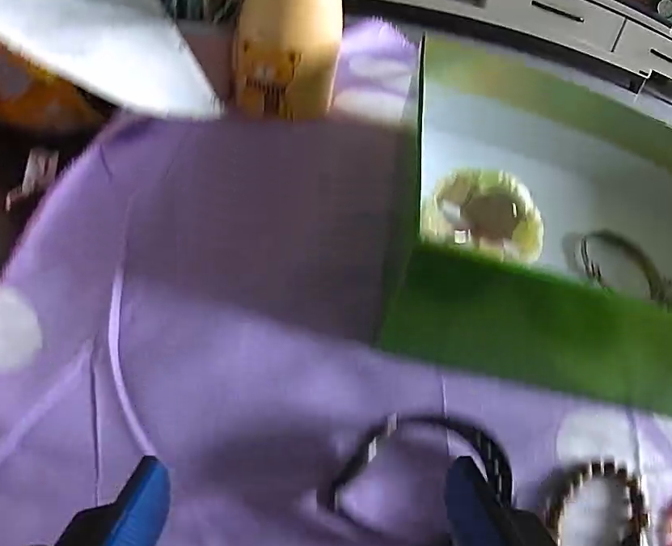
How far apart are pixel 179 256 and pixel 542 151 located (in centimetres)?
27.0

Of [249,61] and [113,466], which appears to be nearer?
[113,466]

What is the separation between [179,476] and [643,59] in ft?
7.56

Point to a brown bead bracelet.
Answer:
[596, 501]

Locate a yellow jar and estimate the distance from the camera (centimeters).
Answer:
[289,32], 28.3 centimeters

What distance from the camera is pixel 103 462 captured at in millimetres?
164

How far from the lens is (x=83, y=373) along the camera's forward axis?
0.611ft

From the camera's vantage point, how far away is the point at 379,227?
273mm

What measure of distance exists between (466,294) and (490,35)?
1.89 meters

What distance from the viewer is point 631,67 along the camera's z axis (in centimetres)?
173.8

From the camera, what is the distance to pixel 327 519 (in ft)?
0.54

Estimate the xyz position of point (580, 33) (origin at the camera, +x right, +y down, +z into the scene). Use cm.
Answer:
(97.5, -98.0, 165.2)

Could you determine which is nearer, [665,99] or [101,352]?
[101,352]

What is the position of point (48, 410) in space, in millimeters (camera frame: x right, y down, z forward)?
(-117, 53, 171)

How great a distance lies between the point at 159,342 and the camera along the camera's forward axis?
0.664 ft

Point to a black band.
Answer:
[409, 477]

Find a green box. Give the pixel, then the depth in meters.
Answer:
[587,330], 0.182 meters

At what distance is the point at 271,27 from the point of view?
0.923 ft

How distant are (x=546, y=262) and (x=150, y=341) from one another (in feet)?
0.72

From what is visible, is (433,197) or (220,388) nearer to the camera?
(220,388)

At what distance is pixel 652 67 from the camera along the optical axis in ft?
5.65

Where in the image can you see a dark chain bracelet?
(628, 262)
